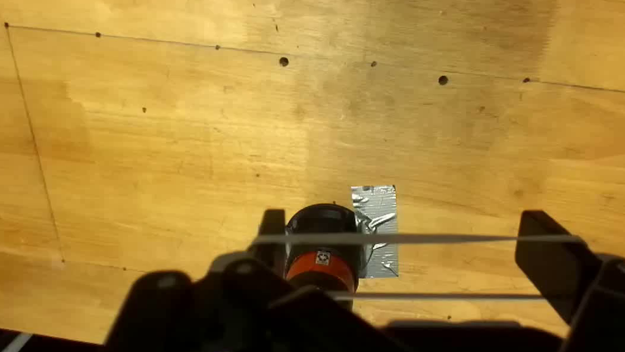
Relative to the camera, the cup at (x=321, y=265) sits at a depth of 43.2 cm.
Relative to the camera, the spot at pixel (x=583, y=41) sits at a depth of 38.4 cm.
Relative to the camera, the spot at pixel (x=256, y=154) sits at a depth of 49.1 cm.
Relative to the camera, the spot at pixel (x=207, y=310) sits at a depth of 11.0 cm.
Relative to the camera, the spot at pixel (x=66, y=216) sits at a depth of 57.1 cm.
